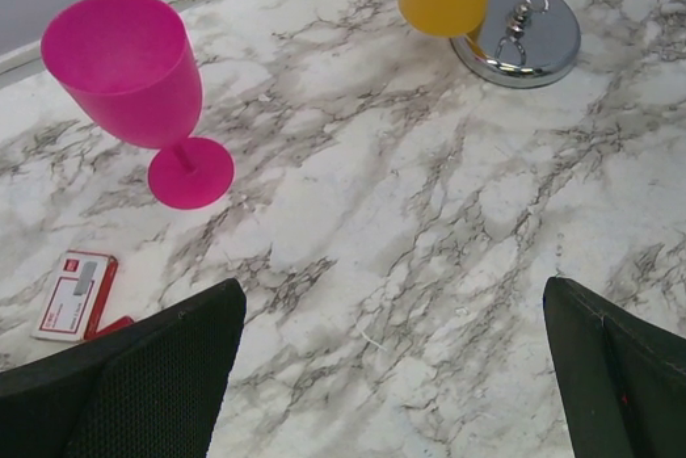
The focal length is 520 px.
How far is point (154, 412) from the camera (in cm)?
9.7
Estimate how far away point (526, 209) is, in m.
0.486
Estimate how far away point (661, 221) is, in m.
0.498
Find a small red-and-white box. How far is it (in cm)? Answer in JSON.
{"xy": [83, 278], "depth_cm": 40.0}
